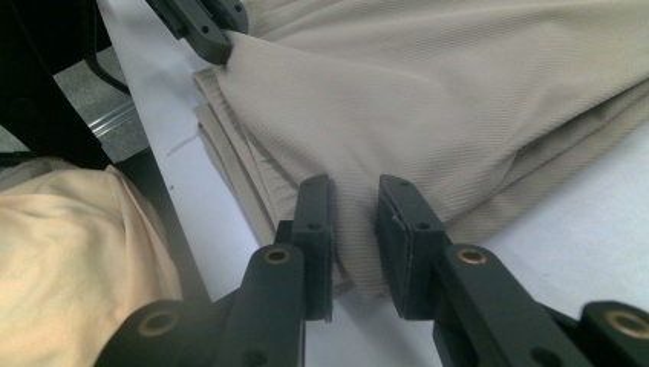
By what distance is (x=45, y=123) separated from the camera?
371 mm

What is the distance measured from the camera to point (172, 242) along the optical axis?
9.93 inches

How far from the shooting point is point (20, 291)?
7.64 inches

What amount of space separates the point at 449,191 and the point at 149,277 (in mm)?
197

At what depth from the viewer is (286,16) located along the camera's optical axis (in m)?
0.198

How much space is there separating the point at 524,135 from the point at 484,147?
0.015 m

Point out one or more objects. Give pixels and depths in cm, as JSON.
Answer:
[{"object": "cloth", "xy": [459, 92], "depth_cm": 13.6}]

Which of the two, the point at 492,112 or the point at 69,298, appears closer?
the point at 492,112

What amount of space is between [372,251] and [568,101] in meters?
0.094

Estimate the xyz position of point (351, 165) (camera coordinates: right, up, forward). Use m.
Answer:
(0.009, 0.006, 0.110)

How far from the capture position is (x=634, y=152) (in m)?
0.126

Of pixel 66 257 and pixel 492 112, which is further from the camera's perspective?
pixel 66 257

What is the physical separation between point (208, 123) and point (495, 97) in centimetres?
13.0

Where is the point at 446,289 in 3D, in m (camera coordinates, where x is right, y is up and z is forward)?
(0.023, -0.020, 0.062)

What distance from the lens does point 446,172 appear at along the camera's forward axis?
0.355ft

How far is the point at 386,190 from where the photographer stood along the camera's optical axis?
0.295ft

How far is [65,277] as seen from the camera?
0.201 meters

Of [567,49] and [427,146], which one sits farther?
[567,49]
